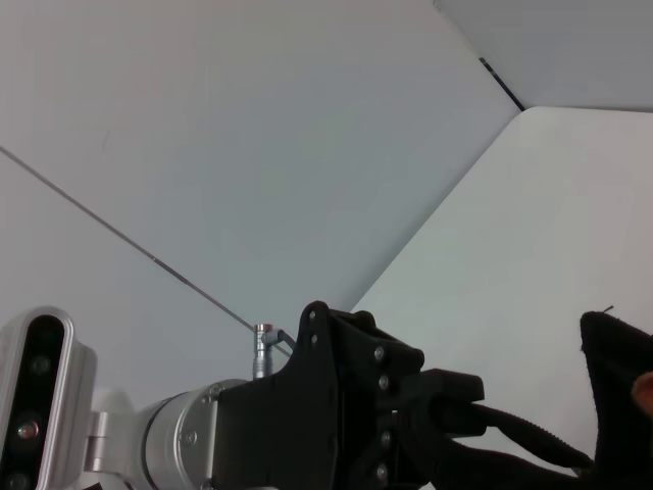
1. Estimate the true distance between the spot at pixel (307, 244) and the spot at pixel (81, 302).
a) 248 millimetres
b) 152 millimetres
a
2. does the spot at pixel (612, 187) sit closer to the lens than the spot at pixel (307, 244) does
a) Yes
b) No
a
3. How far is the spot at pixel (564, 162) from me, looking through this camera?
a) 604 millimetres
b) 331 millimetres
a
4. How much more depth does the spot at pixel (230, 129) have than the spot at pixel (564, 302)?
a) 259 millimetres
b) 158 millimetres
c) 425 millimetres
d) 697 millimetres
b
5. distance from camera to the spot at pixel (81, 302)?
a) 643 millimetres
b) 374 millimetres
a
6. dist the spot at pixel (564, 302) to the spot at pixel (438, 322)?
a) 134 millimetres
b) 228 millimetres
a
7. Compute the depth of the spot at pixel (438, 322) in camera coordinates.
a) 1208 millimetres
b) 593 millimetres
b
